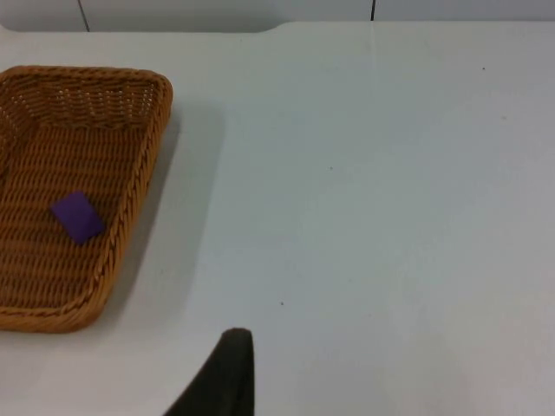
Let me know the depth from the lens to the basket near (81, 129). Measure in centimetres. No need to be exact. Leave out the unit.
59
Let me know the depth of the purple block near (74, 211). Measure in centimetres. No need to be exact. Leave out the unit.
47
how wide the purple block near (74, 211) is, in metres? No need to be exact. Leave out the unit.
0.03
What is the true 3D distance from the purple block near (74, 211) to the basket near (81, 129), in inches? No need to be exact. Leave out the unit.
6
